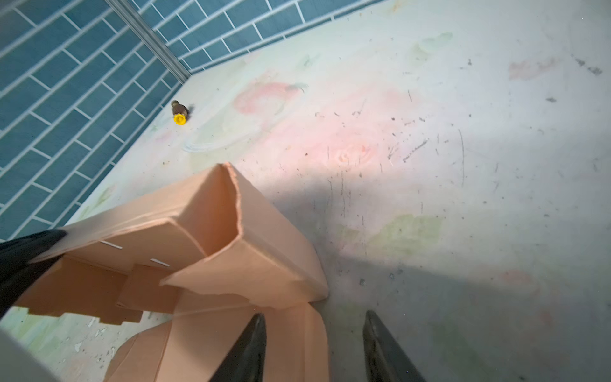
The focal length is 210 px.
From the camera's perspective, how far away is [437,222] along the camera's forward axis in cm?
14.6

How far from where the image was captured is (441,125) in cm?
18.4

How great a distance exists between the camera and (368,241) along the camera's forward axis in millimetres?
161

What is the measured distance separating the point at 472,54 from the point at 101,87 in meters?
0.823

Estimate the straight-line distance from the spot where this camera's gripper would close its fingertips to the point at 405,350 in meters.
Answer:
0.066

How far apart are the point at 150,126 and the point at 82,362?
1.832ft

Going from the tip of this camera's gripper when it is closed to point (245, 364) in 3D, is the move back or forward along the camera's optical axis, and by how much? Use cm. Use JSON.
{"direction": "back", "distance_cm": 2.7}

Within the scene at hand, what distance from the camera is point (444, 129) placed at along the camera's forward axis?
18.1 cm

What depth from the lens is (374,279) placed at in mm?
146

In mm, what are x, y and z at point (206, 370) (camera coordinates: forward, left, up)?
(167, 82, -124)

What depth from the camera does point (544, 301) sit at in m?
0.106

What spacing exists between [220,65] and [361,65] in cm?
49.6

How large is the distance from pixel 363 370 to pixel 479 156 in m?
0.155

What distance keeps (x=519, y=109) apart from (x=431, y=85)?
0.076 metres

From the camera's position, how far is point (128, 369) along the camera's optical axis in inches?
7.26

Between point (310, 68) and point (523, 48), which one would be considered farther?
point (310, 68)

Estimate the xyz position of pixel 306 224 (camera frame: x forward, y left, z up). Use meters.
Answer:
(0.194, 0.004, -0.021)

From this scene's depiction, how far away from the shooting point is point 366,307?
140mm

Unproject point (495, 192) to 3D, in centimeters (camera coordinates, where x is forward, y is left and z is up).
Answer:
(14.0, -12.0, 0.5)

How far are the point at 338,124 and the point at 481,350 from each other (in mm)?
211

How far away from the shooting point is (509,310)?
0.110 m

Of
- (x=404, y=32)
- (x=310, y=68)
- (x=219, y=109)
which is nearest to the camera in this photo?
(x=404, y=32)

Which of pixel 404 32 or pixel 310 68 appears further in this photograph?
pixel 310 68

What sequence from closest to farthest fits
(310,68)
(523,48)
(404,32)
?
(523,48)
(404,32)
(310,68)

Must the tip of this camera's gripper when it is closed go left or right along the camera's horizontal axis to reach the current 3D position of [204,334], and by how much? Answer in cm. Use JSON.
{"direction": "left", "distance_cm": 9.0}

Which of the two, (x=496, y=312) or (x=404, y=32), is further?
(x=404, y=32)

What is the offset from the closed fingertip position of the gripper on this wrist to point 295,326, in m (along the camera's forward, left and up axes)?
(0.058, 0.010, -0.034)
